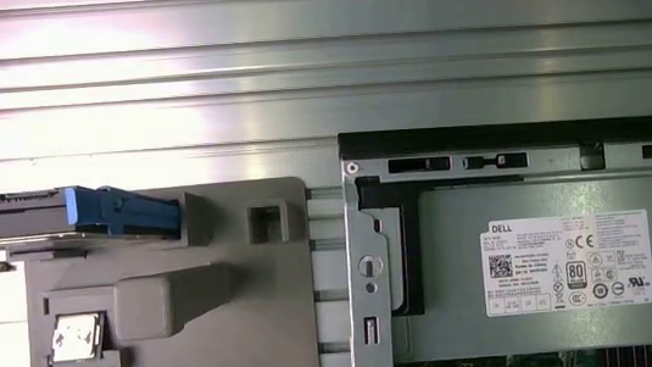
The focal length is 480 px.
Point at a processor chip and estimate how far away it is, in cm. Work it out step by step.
Location: (76, 340)
Edge pixels: (53, 337), (100, 337)
Apparent span = 100 - 53 = 47 px
Physical span ~ 3.5 cm
Distance from the camera = focal length * physical span / apparent span = 480 * 3.5 / 47 = 35.7 cm
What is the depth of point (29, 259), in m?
0.341
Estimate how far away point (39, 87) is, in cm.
37.8
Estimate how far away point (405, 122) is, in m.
0.380
